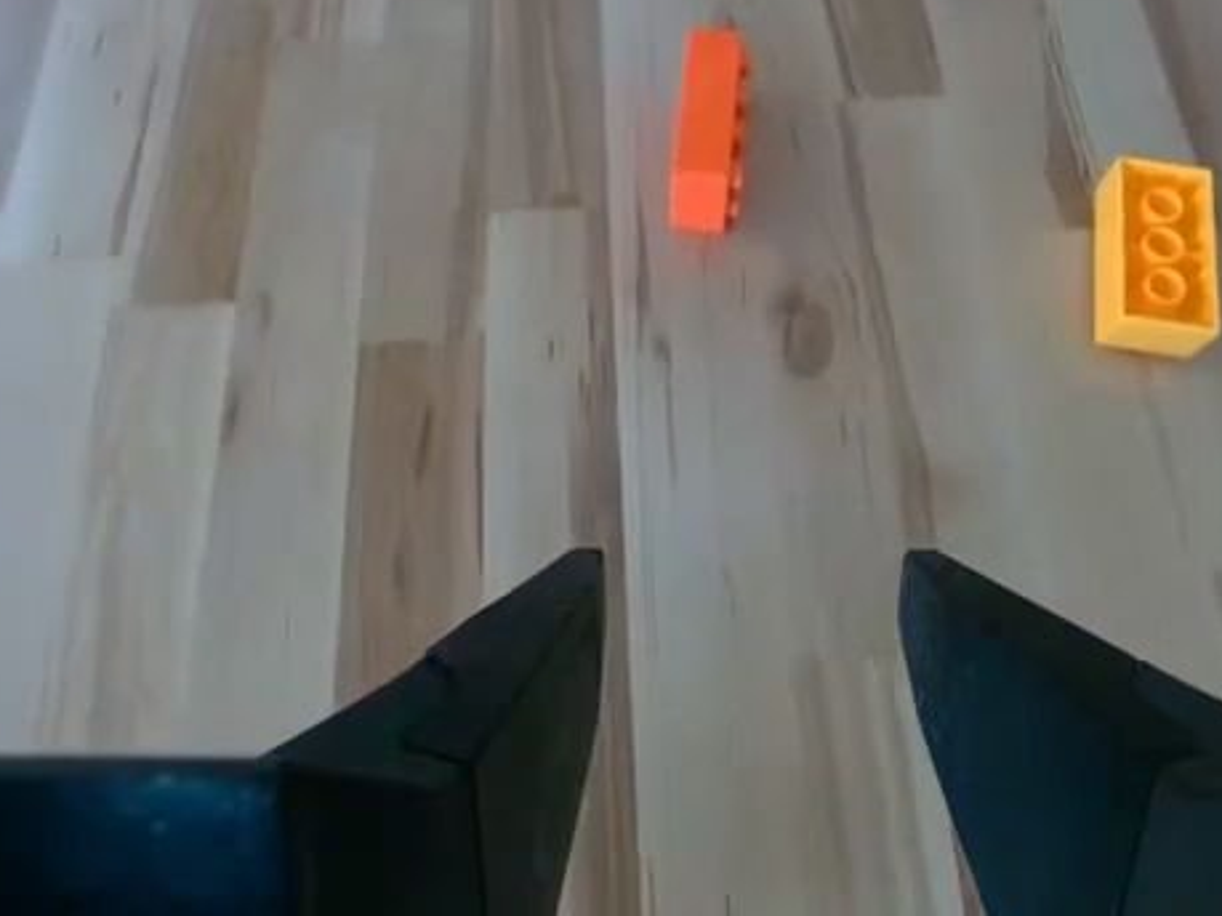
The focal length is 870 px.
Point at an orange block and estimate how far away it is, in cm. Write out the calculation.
Pixel: (709, 174)
Edge pixels: (702, 233), (717, 31)
Span in pixels = √((717 − 702)² + (233 − 31)²) = 203 px
Real span ≈ 7.1 cm
Depth = focal length × real span / span in pixels = 870 × 7.1 / 203 = 30.4 cm
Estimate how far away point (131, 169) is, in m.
0.323
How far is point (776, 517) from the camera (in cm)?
27.5
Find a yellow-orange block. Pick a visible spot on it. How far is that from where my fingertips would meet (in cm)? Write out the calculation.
Where the fingertips would meet: at (768, 595), depth ≈ 11.0 cm
Yellow-orange block: at (1156, 246), depth ≈ 28.9 cm
Forward = object depth − fingertip depth = 28.9 − 11.0 = 17.9 cm
Right of the fingertips ≈ 14.8 cm
Down from the fingertips ≈ -8.6 cm
Straight-line distance = √(forward² + right² + down²) = √(17.9² + 14.8² + (-8.6)²) = 24.8 cm
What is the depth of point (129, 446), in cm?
28.3
